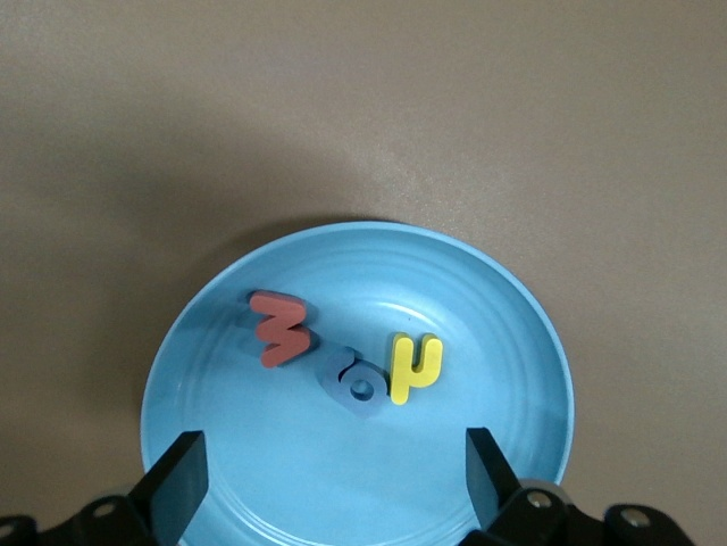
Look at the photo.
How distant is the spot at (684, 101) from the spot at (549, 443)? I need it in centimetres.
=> About 17.7 cm.
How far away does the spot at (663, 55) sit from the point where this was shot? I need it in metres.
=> About 0.204 m.
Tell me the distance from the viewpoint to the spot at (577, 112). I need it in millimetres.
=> About 206 mm.
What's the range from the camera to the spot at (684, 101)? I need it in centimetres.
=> About 20.9 cm.
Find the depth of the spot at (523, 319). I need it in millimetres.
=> About 203 mm.
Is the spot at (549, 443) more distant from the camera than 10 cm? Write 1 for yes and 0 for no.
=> 1
